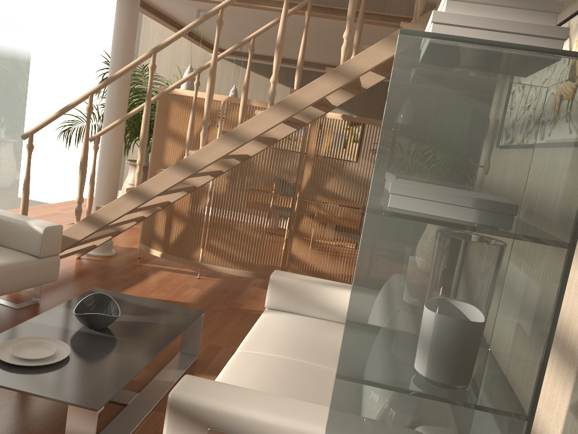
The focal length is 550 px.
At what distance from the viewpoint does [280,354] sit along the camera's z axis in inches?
99.4

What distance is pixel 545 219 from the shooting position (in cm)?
93

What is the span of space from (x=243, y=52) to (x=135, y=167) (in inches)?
92.3

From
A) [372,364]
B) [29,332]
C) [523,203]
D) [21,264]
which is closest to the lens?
[523,203]

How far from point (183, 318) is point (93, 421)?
1.07 m

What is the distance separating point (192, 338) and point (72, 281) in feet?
5.08

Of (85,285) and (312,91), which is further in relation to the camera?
(85,285)

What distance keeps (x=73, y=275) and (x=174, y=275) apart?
87 cm

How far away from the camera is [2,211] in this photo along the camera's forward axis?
3682 millimetres

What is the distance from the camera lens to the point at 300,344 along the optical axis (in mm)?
2673

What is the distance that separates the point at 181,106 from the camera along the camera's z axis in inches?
192

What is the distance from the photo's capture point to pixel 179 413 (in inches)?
64.6

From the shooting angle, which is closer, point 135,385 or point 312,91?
point 135,385

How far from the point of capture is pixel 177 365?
3.11 metres

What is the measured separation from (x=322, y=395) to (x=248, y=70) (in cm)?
304

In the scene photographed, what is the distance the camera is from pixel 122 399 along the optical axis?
2640mm

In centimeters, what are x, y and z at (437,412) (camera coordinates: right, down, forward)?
(27, 36, 100)

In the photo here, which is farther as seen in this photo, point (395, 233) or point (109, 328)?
point (109, 328)

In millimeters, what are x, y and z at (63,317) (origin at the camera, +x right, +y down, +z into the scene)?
(-1155, 512, 2791)

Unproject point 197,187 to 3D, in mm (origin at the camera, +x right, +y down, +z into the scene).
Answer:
(-778, -255, 4663)

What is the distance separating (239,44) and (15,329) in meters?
2.87

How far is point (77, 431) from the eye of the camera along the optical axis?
79.6 inches

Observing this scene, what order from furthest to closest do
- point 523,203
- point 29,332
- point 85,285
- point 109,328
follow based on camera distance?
point 85,285 > point 109,328 > point 29,332 > point 523,203
